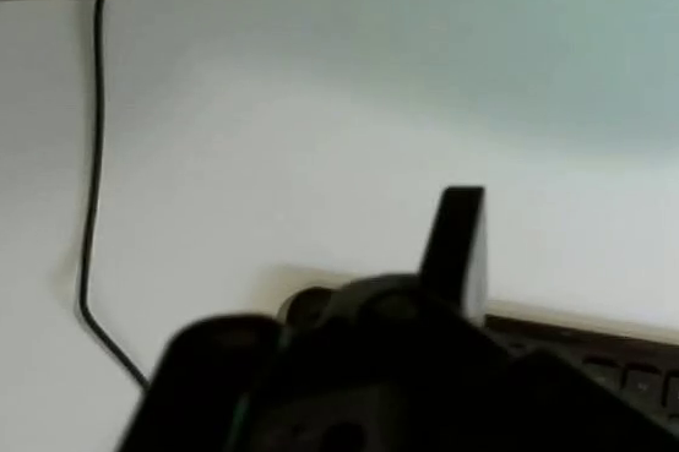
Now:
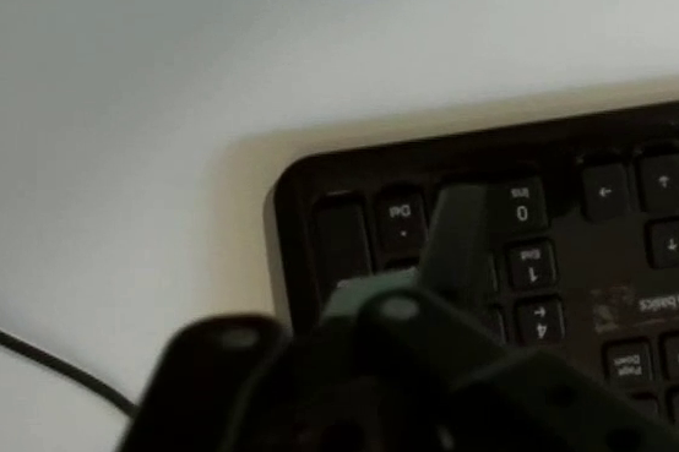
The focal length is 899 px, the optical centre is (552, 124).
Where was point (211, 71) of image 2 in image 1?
[281, 221]
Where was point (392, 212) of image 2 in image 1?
hidden
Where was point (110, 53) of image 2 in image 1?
[230, 194]
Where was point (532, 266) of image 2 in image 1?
hidden
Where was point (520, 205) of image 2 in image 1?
hidden
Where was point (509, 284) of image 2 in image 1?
hidden
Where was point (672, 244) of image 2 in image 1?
hidden
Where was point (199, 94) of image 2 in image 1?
[269, 232]
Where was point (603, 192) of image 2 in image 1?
hidden
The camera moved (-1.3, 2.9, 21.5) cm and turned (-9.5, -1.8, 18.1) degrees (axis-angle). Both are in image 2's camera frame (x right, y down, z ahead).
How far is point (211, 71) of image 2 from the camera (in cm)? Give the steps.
Match in image 1: (281, 221)
Lens distortion: small
Without the rotation = (281, 221) rotated by (9.5, 1.8, -18.1) degrees = (333, 147)
Shift in x = 333 − 211 = 122 px
Pixels from centre = 333 − 552 = -219 px
Depth = (focal length × move right − pixels from centre × move ahead) / shift = (899 × (-1.3) − (-219) × 21.5) / 122 = (-1168.7 − (-4708.5)) / 122 = 3539.8 / 122 = 29.0 cm
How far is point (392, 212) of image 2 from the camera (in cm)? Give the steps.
Match in image 1: hidden, so can't triangulate
Estimated depth ≈ 28.0 cm
